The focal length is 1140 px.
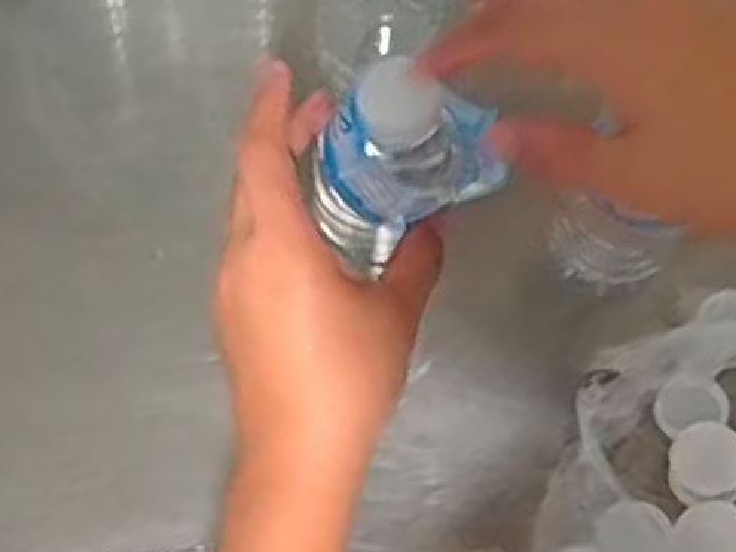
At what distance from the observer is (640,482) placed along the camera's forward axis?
1.715ft

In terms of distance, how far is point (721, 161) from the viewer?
351 millimetres

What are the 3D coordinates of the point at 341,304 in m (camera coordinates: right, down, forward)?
(-0.010, 0.010, 0.404)

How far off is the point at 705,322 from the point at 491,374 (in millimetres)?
105

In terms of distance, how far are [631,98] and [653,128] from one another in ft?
0.04

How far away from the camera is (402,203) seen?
0.42 metres

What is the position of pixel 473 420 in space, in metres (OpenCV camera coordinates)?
(0.049, 0.068, 0.541)

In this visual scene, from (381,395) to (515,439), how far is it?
0.513 feet

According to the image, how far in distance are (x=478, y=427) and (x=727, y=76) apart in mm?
237

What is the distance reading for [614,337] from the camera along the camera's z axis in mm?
580

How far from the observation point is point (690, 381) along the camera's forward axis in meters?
0.54

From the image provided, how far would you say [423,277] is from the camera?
1.398ft

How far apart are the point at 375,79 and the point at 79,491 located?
0.25 m

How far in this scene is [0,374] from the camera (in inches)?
22.08

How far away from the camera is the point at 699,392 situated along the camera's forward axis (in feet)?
1.77

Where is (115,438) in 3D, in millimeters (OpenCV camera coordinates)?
(-122, 78, 540)

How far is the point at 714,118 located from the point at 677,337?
0.22 m

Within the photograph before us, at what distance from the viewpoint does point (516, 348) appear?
57.6 centimetres

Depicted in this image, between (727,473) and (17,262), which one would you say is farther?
(17,262)
